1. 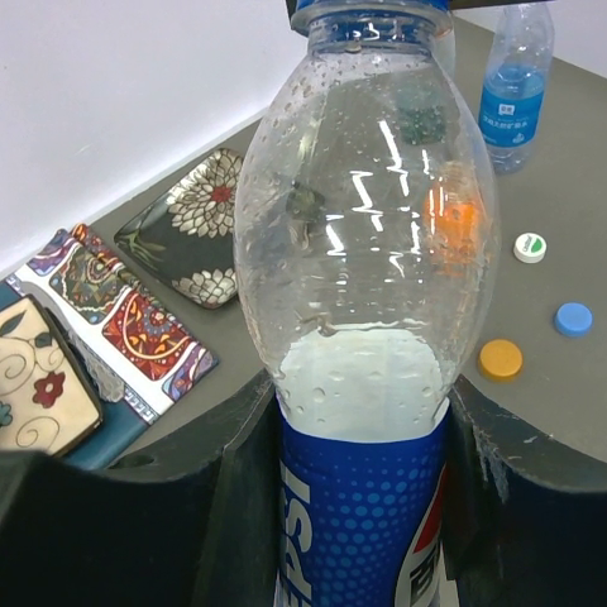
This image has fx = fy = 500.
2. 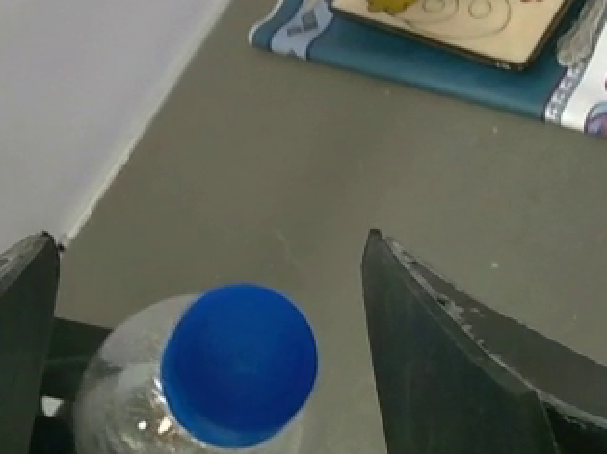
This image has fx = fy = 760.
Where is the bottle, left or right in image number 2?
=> Left
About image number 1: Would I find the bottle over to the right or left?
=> Right
